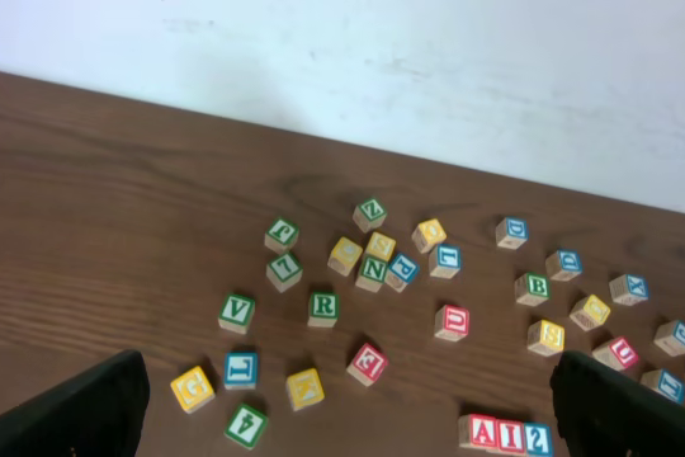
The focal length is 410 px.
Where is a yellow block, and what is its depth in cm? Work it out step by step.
Location: (306, 391)
Endpoints: (299, 372), (309, 404)
Apparent span = √((309 − 299)² + (404 − 372)²) = 34 px
Real span ≈ 3.1 cm
Depth = focal length × real span ÷ apparent span = 410 × 3.1 ÷ 34 = 37.4 cm
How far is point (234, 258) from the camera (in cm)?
49.3
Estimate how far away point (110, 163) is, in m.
0.525
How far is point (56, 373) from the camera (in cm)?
39.8
